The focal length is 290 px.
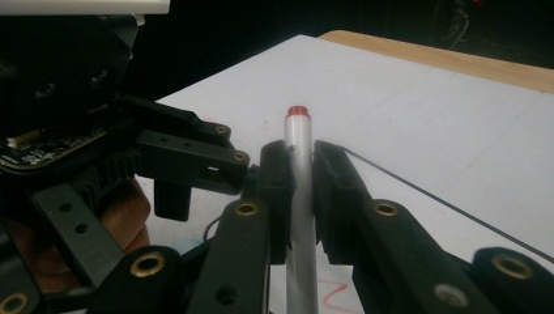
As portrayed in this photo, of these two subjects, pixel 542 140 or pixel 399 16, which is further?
pixel 399 16

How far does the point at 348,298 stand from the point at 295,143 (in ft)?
0.42

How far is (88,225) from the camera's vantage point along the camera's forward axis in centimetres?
7.1

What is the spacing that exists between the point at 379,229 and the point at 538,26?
1804 millimetres

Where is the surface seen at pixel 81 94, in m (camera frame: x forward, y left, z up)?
(0.112, 0.078, 0.025)

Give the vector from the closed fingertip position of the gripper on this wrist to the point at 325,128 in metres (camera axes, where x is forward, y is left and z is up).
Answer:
(0.208, -0.047, 0.038)

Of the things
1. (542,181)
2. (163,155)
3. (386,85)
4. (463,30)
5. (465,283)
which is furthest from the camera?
(463,30)

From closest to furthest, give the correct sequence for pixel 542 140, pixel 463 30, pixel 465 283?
pixel 465 283 < pixel 542 140 < pixel 463 30

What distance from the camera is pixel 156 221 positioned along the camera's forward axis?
25.9cm

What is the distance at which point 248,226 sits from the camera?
0.208 ft

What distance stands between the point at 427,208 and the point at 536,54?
65.28 inches

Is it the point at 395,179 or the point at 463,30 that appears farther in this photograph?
the point at 463,30

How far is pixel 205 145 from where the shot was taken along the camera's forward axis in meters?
0.11

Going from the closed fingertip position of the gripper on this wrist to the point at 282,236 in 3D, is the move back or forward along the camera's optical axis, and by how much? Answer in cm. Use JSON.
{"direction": "back", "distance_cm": 3.6}

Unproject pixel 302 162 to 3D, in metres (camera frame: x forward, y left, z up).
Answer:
(0.095, -0.009, -0.002)

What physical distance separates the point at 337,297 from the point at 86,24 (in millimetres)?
191

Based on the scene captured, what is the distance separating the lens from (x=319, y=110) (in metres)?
0.35

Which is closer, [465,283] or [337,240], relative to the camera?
[465,283]

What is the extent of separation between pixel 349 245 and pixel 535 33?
70.92 inches

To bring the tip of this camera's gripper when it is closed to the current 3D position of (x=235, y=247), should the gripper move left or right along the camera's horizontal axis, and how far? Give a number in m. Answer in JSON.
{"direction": "left", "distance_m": 0.017}

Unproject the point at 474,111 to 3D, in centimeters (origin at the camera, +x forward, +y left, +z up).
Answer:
(29.9, -21.1, 4.8)

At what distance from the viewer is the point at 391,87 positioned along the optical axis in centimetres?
36.5

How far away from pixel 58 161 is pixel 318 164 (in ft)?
0.29

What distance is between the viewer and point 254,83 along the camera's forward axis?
0.44 meters

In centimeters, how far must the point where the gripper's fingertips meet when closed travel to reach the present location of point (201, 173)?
3.9

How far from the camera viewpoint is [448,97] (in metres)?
0.33

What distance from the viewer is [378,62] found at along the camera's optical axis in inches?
16.61
